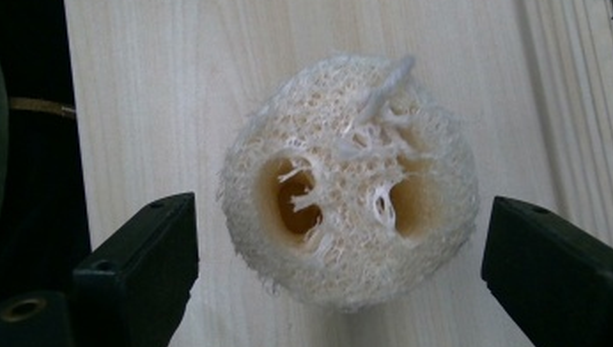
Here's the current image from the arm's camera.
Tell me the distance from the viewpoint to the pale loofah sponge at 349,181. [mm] 91 mm.
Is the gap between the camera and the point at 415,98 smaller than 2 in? Nope.
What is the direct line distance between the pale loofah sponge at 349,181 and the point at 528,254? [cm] 4 cm.
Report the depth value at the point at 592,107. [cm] 17 cm.
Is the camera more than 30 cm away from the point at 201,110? Nope.
